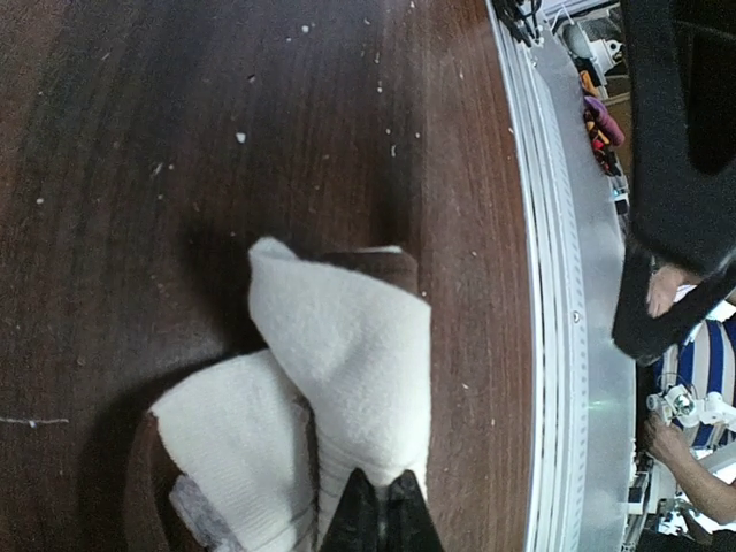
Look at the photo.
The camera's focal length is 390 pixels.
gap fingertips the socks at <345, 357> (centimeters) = 4
